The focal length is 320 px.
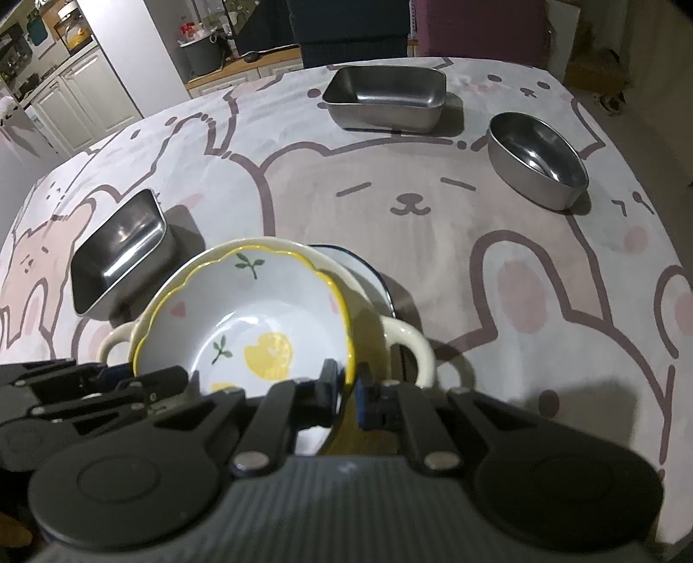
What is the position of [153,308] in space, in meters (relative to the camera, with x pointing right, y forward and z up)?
(-0.126, 0.183, -0.009)

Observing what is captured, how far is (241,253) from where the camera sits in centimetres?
18.5

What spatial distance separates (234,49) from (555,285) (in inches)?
91.02

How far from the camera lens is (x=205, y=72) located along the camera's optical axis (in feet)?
5.251

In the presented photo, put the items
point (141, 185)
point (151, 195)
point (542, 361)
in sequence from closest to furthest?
point (542, 361) < point (151, 195) < point (141, 185)

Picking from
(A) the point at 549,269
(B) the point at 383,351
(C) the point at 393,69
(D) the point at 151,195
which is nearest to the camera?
(B) the point at 383,351

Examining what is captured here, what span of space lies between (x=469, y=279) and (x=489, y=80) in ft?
1.178

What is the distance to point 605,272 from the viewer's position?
0.229 metres

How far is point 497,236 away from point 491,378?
0.412ft

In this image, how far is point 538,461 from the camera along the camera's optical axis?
1.97 inches

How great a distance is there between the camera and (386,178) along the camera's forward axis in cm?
30.5

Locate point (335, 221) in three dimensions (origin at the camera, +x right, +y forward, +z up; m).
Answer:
(-0.011, 0.291, 0.067)

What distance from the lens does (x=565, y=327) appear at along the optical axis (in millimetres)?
217

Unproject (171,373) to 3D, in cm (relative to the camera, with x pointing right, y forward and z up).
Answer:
(-10.7, 17.2, -4.8)

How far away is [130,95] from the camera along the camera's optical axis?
1569 mm

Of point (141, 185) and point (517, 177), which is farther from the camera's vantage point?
point (141, 185)

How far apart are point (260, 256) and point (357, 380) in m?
0.101

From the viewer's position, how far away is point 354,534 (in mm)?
39

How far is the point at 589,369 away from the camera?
0.654 ft

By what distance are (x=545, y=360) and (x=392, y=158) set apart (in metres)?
0.244

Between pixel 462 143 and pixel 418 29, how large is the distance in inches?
62.82

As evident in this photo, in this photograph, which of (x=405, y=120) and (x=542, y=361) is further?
(x=405, y=120)

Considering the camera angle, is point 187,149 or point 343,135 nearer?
point 343,135
